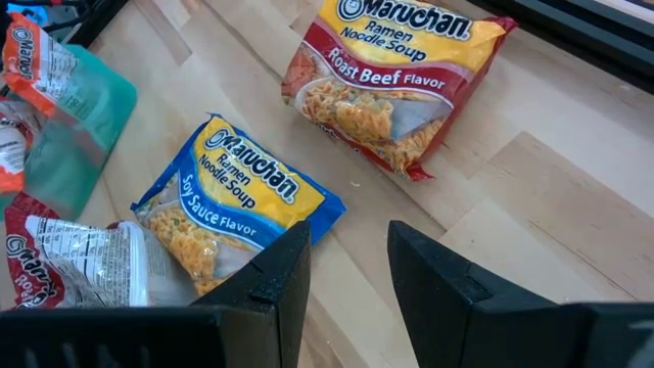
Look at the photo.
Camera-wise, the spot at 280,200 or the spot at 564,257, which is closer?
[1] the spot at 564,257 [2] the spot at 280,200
1
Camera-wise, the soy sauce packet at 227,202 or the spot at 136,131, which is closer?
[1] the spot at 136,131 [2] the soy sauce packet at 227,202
2
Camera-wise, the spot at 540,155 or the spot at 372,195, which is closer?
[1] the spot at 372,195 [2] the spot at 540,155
2
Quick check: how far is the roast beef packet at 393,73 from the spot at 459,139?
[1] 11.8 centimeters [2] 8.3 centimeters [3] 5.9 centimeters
3
